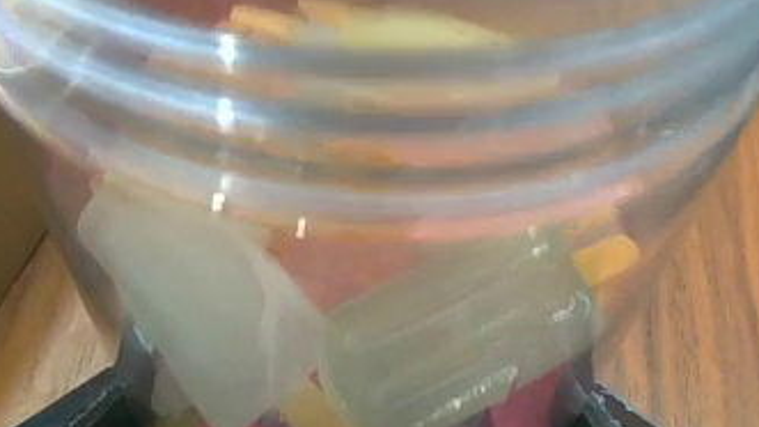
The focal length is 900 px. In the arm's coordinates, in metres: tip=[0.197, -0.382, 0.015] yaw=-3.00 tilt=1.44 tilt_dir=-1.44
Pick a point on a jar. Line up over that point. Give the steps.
Jar: at (464, 113)
Where the gripper would land: (353, 408)
Offset right in the picture: about 0.004 m
Offset up in the picture: about -0.027 m, ignoring height (the point only appears above the landing spot because of the viewpoint)
Picture right, in the arm's axes = (cos(yaw), sin(yaw)) = (cos(-3.00), sin(-3.00)) = (-0.990, -0.141)
Picture up, in the arm's axes = (-sin(yaw), cos(yaw)) = (0.141, -0.990)
Move = offset right * picture right + offset up * picture up = 0.004 * (-0.990, -0.141) + (-0.027) * (0.141, -0.990) = (-0.008, 0.026) m
Goal = tip + move = (0.197, -0.382) + (-0.008, 0.026) = (0.189, -0.356) m
Length of the move = sqrt((-0.008)^2 + 0.026^2) = 0.027 m
Lined up to begin with (within 0.02 m)? 0.027 >= 0.02, so no
